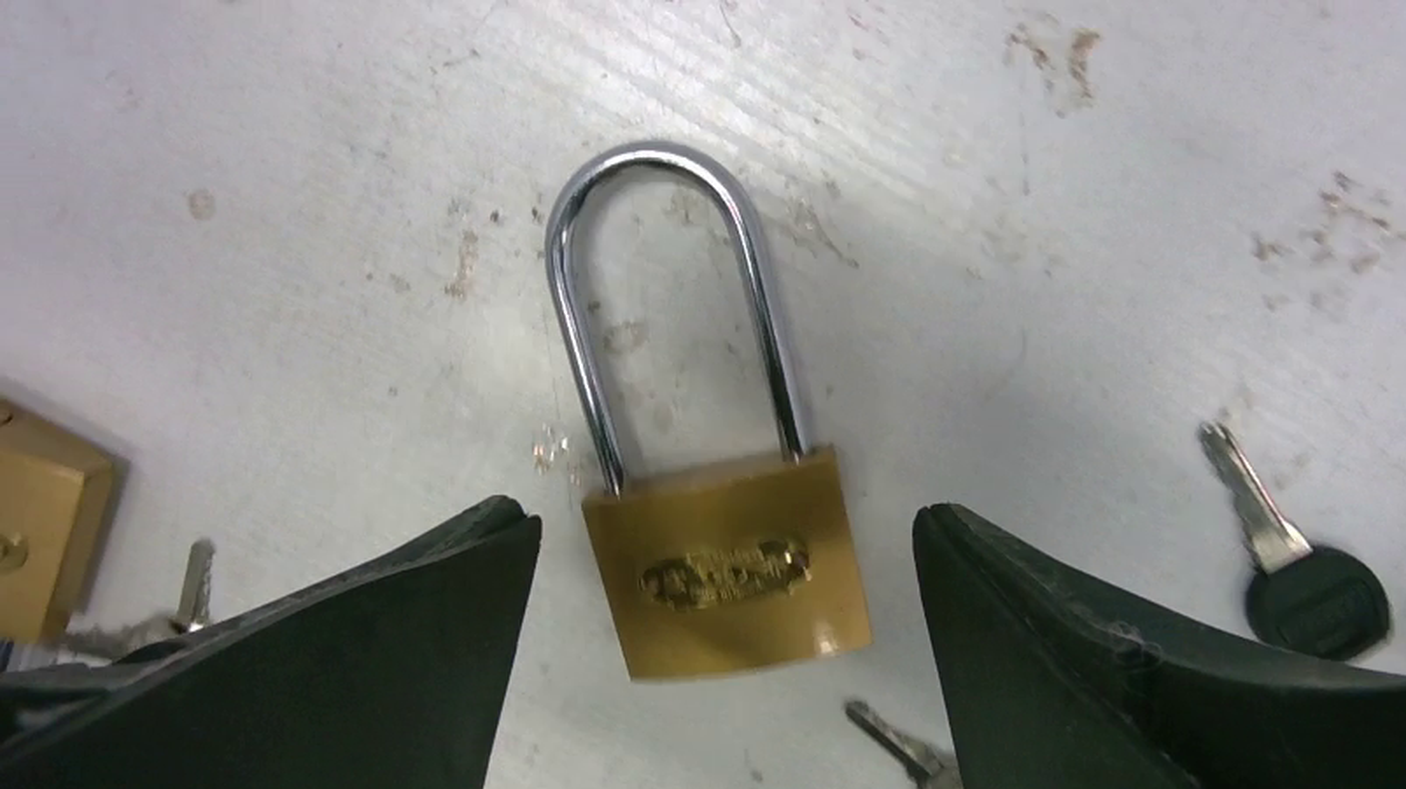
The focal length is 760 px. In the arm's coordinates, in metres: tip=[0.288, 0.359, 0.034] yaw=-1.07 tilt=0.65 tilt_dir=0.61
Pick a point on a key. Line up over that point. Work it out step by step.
Key: at (1317, 604)
Where the gripper would land: (726, 495)
Offset right in the image: about 0.131 m
Offset up in the image: about -0.026 m
Image right, in the arm's axes = (cos(yaw), sin(yaw)) = (cos(-1.07), sin(-1.07)) = (0.480, -0.877)
Image up, in the arm's axes = (-sin(yaw), cos(yaw)) = (0.877, 0.480)
Move = offset right * image right + offset up * image up = 0.131 * (0.480, -0.877) + (-0.026) * (0.877, 0.480) = (0.040, -0.127) m
New position = tip + move = (0.288, 0.359) + (0.040, -0.127) = (0.328, 0.232) m
Length of the move = sqrt(0.040^2 + (-0.127)^2) = 0.133 m
Lined up to begin with (within 0.02 m)? 0.133 >= 0.02, so no
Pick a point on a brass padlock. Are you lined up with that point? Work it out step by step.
Brass padlock: at (724, 551)
Where the gripper would land: (726, 495)
Offset right in the image: about 0.000 m
Offset up in the image: about -0.013 m
Image right, in the arm's axes = (cos(yaw), sin(yaw)) = (cos(-1.07), sin(-1.07)) = (0.480, -0.877)
Image up, in the arm's axes = (-sin(yaw), cos(yaw)) = (0.877, 0.480)
Move = offset right * image right + offset up * image up = 0.000 * (0.480, -0.877) + (-0.013) * (0.877, 0.480) = (-0.011, -0.006) m
New position = tip + move = (0.288, 0.359) + (-0.011, -0.006) = (0.277, 0.353) m
Length of the move = sqrt((-0.011)^2 + (-0.006)^2) = 0.013 m
Lined up (within 0.02 m)? 0.013 < 0.02, so yes
